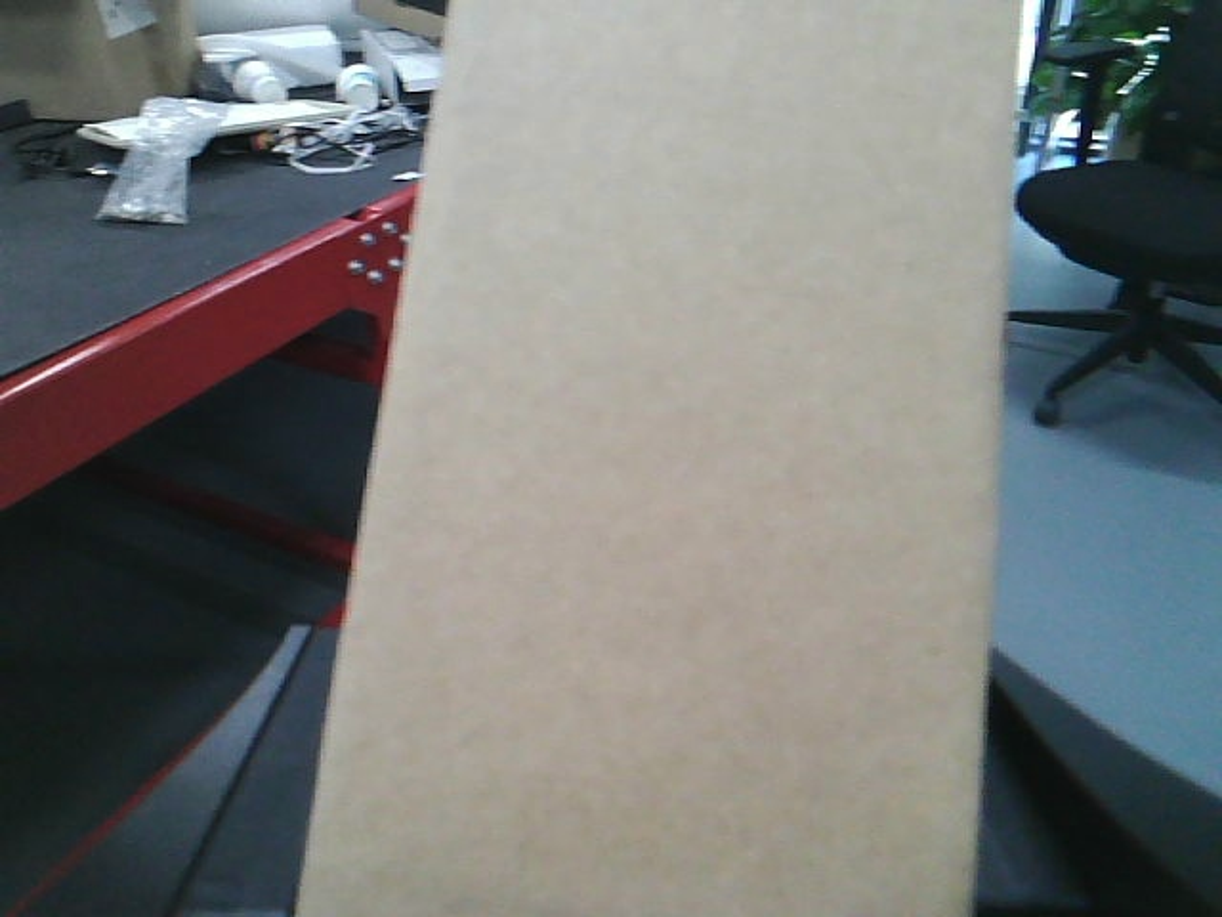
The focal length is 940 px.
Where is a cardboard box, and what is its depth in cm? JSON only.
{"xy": [688, 459], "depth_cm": 7.9}
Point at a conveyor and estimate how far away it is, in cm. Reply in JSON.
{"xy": [117, 287], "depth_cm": 94.3}
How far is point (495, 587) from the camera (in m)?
0.076
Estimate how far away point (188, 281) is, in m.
0.950
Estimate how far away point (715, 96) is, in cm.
8.0
